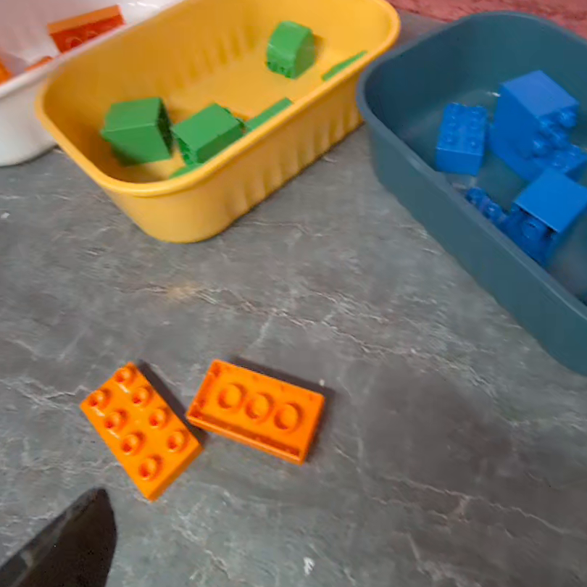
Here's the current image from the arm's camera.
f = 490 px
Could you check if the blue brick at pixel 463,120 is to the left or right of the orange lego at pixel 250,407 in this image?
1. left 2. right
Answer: 2. right
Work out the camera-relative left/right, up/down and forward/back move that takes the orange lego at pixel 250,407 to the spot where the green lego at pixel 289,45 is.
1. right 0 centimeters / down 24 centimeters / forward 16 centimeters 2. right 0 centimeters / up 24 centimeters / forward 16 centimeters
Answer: 2. right 0 centimeters / up 24 centimeters / forward 16 centimeters
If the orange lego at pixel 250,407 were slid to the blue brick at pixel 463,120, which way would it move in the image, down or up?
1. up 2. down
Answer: 1. up
